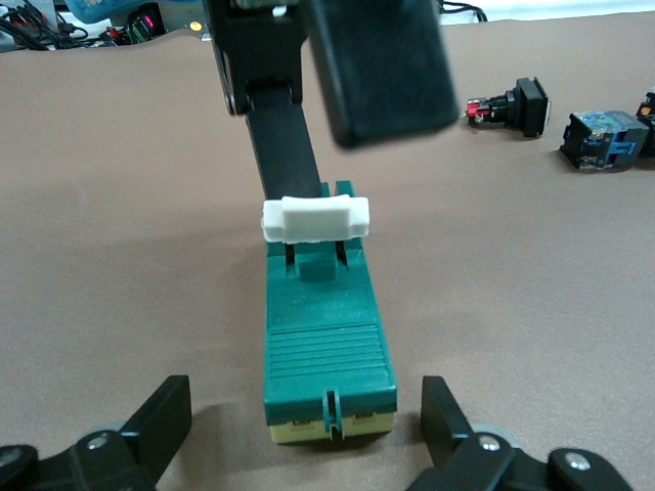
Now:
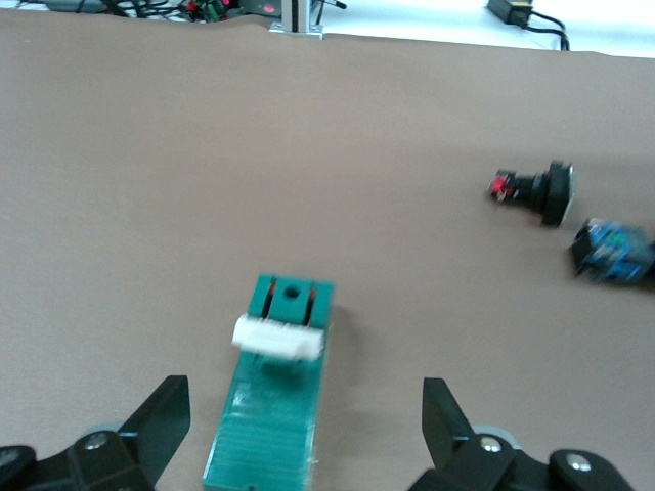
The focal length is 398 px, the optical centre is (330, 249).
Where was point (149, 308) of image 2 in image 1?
[138, 275]
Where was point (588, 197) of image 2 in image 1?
[557, 112]
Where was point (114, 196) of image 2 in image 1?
[68, 187]
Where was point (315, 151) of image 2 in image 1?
hidden
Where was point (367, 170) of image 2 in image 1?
hidden
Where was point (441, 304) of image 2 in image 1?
[459, 212]
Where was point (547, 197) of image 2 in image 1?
[525, 104]
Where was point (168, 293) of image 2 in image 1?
[156, 257]
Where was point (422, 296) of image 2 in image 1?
[436, 209]
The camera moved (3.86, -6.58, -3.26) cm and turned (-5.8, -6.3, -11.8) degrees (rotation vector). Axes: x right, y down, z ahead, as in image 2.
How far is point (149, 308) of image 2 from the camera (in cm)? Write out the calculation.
Match in image 1: (138, 275)
Lens distortion: small
Corrected for the turn = (138, 275) rotated by (5.8, 6.3, 11.8) degrees = (192, 201)
Shift in y = 201 - 308 = -107 px
Pixels from centre = 201 - 249 = -48 px
Depth = (focal length * move down - pixels from centre * move ahead) / shift = (398 * (-6.58) - (-48) * (-3.26)) / (-107) = (-2618.84 - 156.48) / (-107) = -2775.32 / (-107) = 25.9 cm
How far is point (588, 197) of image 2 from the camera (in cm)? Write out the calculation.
Match in image 1: (557, 112)
Lens distortion: small
Corrected for the turn = (557, 112) rotated by (5.8, 6.3, 11.8) degrees = (660, 113)
Shift in y = 113 - 197 = -84 px
Pixels from centre = 113 - 249 = -136 px
Depth = (focal length * move down - pixels from centre * move ahead) / shift = (398 * (-6.58) - (-136) * (-3.26)) / (-84) = (-2618.84 - 443.36) / (-84) = -3062.2 / (-84) = 36.5 cm
